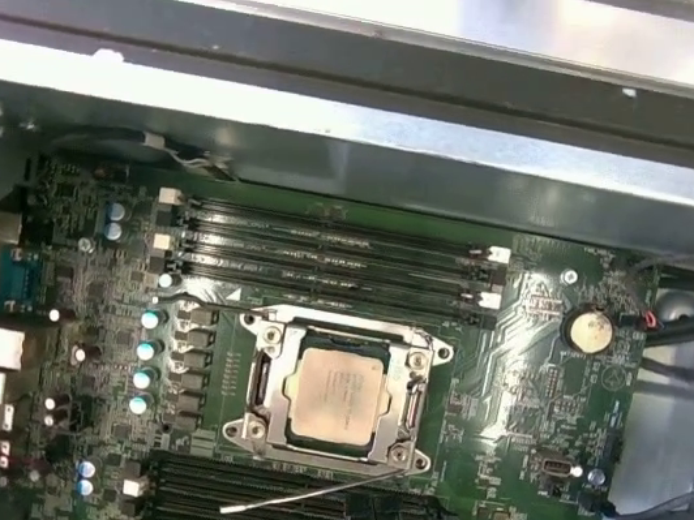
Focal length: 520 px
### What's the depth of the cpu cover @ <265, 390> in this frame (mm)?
246mm

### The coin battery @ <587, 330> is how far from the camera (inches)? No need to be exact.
10in

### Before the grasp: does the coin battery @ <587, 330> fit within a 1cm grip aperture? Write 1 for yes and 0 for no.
0

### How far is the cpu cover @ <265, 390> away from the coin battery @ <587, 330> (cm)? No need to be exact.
15cm

